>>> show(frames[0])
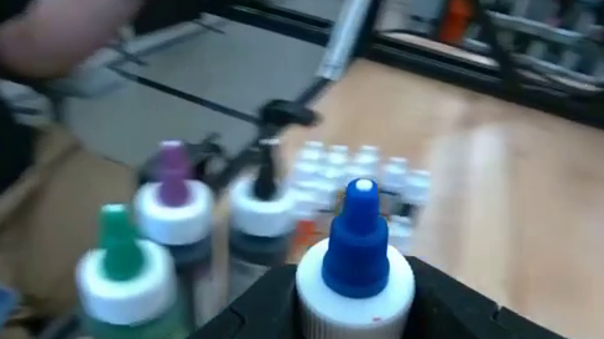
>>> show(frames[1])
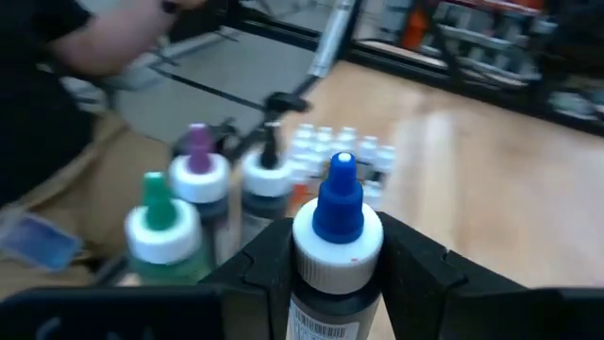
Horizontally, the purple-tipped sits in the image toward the left.
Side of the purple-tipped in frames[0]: left.
